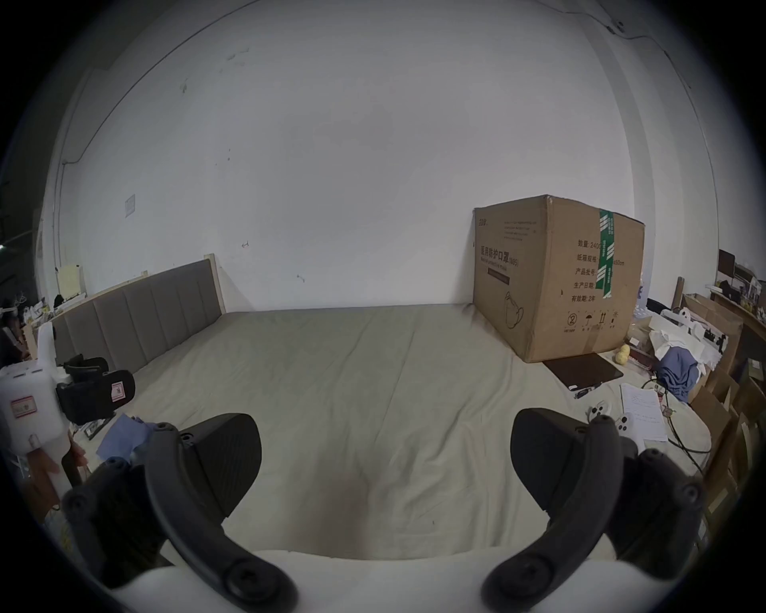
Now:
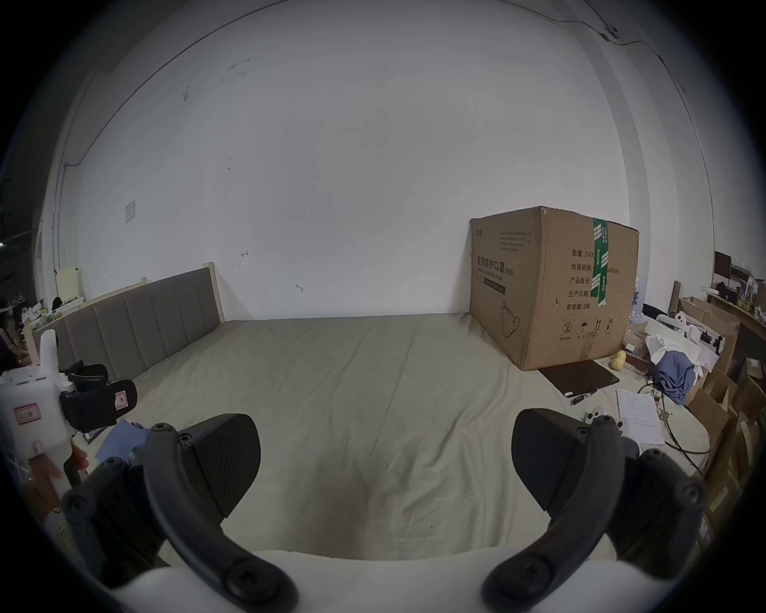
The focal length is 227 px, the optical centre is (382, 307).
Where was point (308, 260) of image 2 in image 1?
[309, 250]
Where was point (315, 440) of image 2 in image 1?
[316, 433]
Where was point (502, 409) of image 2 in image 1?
[505, 402]
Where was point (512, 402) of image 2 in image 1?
[516, 396]
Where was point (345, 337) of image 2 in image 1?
[347, 328]
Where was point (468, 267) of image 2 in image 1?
[472, 257]
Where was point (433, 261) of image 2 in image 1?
[436, 251]
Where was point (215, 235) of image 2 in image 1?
[215, 227]
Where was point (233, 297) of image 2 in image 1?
[234, 289]
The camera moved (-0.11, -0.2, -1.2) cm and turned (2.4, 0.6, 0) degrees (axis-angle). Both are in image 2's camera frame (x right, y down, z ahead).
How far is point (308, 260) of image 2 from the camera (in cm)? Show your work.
Same point in image 1: (309, 250)
Lens distortion: small
With the camera's turn undone = (309, 250) rotated by (-2.4, -0.6, 0) degrees = (307, 260)
Disparity in x = 307 - 308 = -1 px, too small to triangulate
Depth by eye ≈ 114.4 cm
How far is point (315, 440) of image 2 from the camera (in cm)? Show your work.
Same point in image 1: (316, 433)
Lens distortion: too large to triangulate
Depth by eye ≈ 41.1 cm
